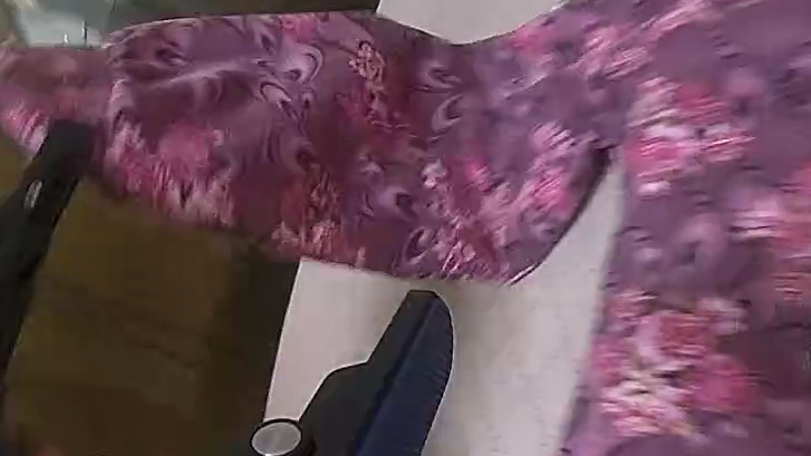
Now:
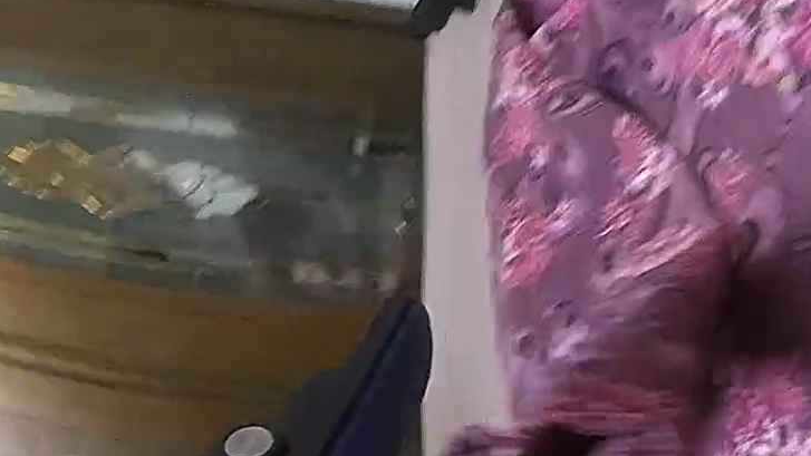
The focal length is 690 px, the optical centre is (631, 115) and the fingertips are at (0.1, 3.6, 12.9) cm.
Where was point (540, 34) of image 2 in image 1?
[697, 4]
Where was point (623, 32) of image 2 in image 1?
out of view
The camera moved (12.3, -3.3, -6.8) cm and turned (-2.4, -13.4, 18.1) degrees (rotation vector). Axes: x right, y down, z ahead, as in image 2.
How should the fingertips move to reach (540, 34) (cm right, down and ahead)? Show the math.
Match in image 1: (697, 4)
Lens distortion: small
Without the rotation = (697, 4) rotated by (2.4, 13.4, -18.1) degrees = (820, -73)
Parallax in x = 820 - 540 = 280 px
Pixels from centre = 820 - 631 = 189 px
Depth = (focal length · move right - pixels from centre · move ahead) / parallax = (690 · 12.3 - 189 · (-6.8)) / 280 = (8487 - (-1285.2)) / 280 = 9772.2 / 280 = 34.9 cm
Right of the camera = (x - centre x) · depth / focal length = (540 - 631) · 34.9 / 690 = -4.6 cm
Down from the camera = (y - centre y) · depth / focal length = (34 - 115) · 34.9 / 690 = -4.1 cm
Offset = (right, down, depth) - fingertips = (-4.6, -4.1, 34.9) - (0.1, 3.6, 12.9) = (-4.7, -7.7, 22.0) cm
Is that point where the fingertips would close? no
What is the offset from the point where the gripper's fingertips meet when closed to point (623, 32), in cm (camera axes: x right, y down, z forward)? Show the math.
Match in image 1: out of view, so can't triangulate
Estimated depth ≈ 27.0 cm
Right of the camera = (x - centre x) · depth / focal length = (623 - 631) · 27.0 / 690 = -0.3 cm
Down from the camera = (y - centre y) · depth / focal length = (32 - 115) · 27.0 / 690 = -3.2 cm
Offset = (right, down, depth) - fingertips = (-0.3, -3.2, 27.0) - (0.1, 3.6, 12.9) = (-0.4, -6.8, 14.1) cm
Is that point where the fingertips would close? no
